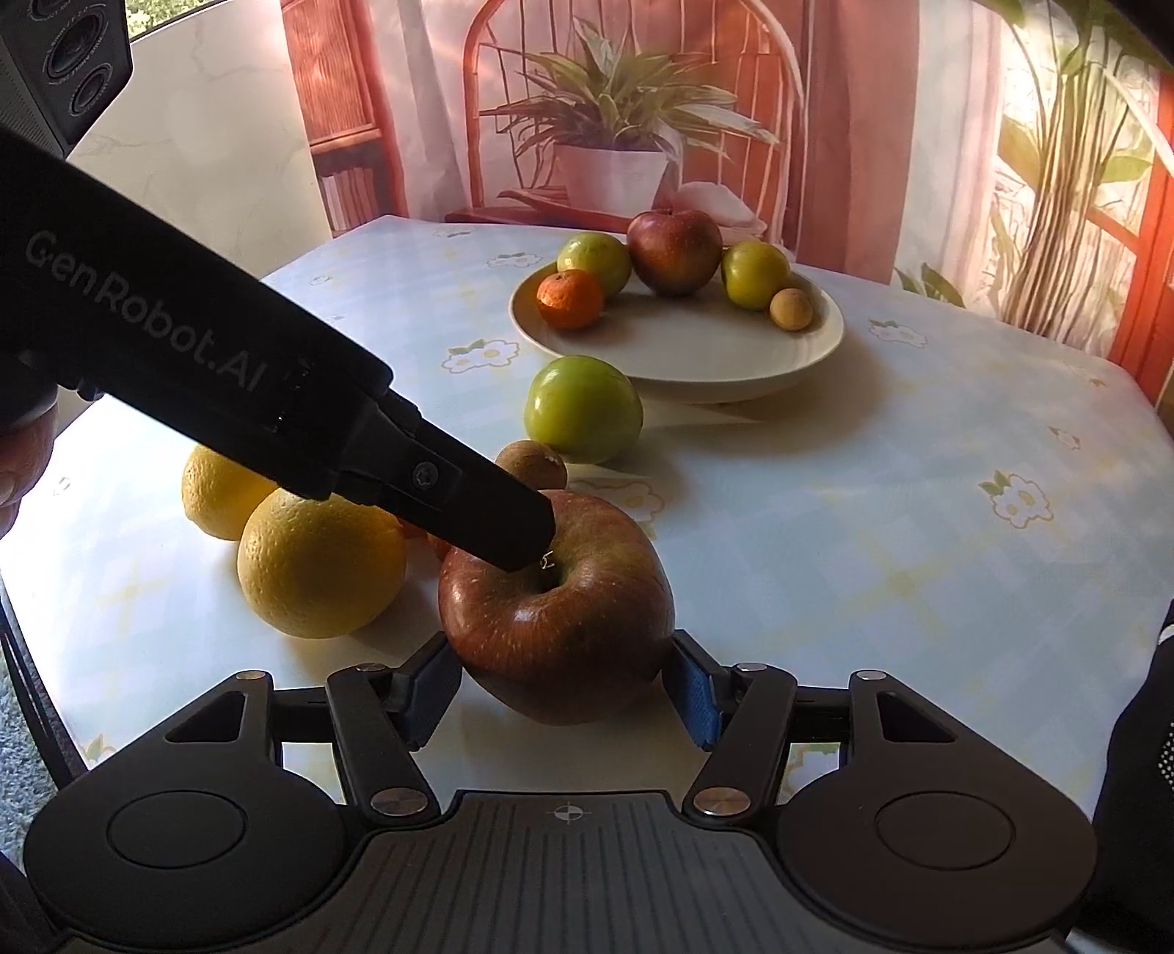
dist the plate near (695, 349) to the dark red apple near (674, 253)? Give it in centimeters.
Roughly 6.9 cm in a straight line.
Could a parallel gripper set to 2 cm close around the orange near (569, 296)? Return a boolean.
False
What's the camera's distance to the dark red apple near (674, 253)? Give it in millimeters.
It's 307 mm away.
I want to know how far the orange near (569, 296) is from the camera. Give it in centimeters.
Maybe 29.8 cm.
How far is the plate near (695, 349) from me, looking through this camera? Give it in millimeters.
294 mm from the camera.
